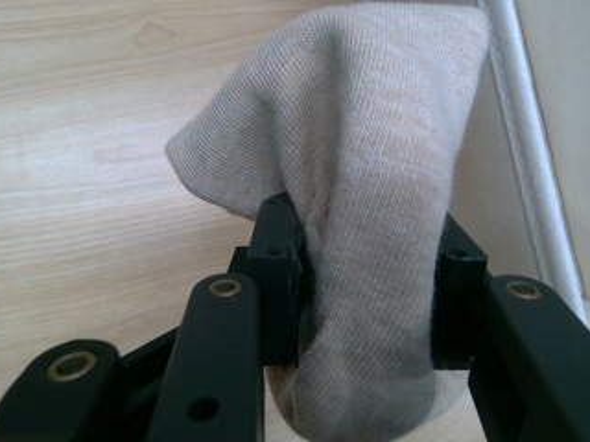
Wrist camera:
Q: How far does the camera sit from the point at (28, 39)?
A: 19.5 cm
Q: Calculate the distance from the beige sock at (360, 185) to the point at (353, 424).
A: 5.1 cm
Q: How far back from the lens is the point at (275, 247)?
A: 8.3 cm
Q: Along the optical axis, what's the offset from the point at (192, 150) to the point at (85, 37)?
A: 8.1 cm
